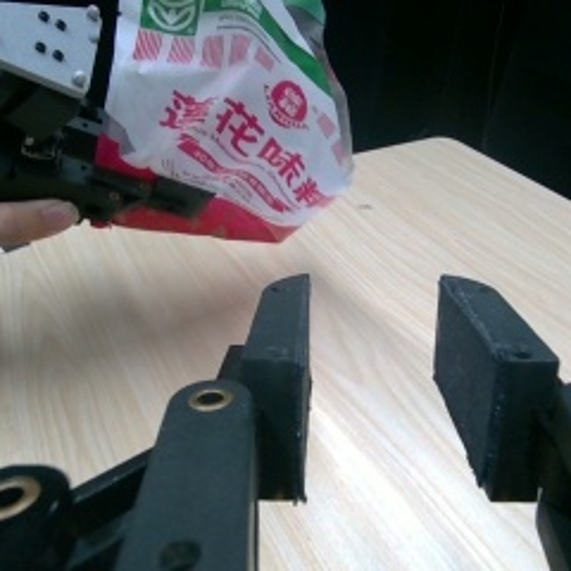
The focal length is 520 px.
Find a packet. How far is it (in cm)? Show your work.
Position in the image: (227, 105)
Edge pixels: (108, 121), (346, 121)
Apparent size = 346 - 108 = 238 px
Physical size ≈ 11.8 cm
Depth = focal length × physical size / apparent size = 520 × 11.8 / 238 = 25.8 cm
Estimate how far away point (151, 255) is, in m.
0.45
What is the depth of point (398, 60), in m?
1.53
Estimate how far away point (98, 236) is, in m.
0.46
